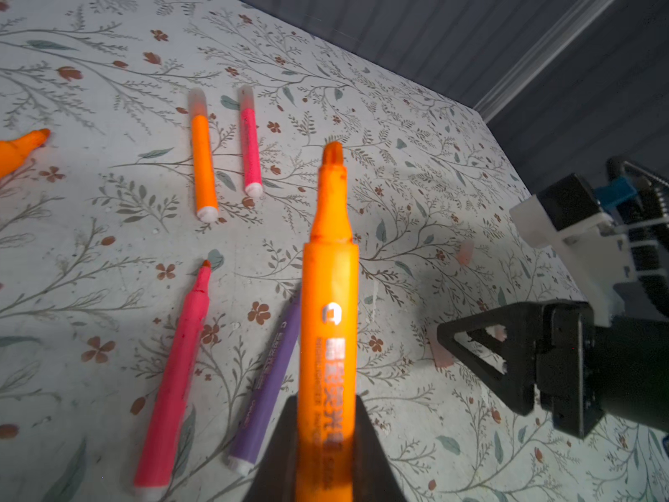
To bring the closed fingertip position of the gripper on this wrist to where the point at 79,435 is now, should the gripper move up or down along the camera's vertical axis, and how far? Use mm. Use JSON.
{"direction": "down", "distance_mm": 32}

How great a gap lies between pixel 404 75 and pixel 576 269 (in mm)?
583

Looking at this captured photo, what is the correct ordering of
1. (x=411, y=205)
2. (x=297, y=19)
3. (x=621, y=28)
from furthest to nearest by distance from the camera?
1. (x=621, y=28)
2. (x=297, y=19)
3. (x=411, y=205)

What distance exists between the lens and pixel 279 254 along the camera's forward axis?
0.237m

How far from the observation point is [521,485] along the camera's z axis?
0.254 meters

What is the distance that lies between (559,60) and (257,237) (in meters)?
0.808

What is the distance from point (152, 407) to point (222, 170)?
0.176 metres

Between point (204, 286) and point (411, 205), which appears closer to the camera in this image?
point (204, 286)

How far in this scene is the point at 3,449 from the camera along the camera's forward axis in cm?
11.7

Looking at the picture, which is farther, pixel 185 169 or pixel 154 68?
pixel 154 68

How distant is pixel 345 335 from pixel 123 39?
1.128 ft

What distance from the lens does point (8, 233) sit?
15.1 cm

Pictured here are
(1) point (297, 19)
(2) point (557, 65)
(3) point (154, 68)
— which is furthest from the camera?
(2) point (557, 65)

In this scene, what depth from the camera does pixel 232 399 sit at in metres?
0.170

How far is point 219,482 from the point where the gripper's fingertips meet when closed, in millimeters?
104

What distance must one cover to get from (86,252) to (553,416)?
29.3cm

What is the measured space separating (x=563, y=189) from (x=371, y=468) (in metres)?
0.214

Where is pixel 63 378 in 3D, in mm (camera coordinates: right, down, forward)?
(-137, 60, 136)

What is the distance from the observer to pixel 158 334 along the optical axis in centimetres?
16.6

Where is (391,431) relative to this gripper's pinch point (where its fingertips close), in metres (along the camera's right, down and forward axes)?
(0.048, 0.077, 0.121)

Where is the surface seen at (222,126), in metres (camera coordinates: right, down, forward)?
(-0.110, -0.114, 0.271)

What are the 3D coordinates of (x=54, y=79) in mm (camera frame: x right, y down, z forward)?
(-214, -122, 205)

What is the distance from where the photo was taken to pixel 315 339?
70mm

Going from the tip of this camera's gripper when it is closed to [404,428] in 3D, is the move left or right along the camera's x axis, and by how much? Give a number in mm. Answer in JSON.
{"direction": "right", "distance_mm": 59}

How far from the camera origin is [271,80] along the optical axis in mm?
347

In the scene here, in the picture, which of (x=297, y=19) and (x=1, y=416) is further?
(x=297, y=19)

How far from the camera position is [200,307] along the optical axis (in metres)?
0.173
